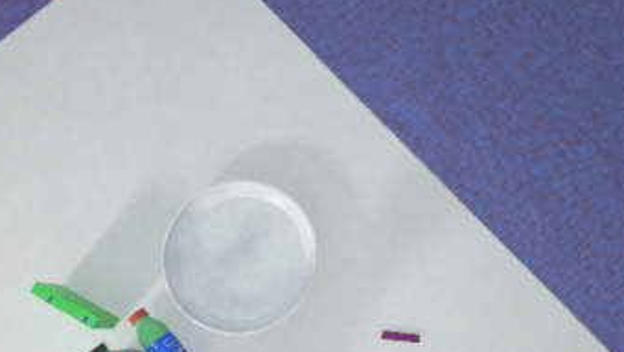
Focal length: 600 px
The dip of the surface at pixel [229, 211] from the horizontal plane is 0 deg.
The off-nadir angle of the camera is 15 deg.
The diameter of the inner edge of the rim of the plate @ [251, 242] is 245 millimeters.
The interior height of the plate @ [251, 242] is 28 millimeters.
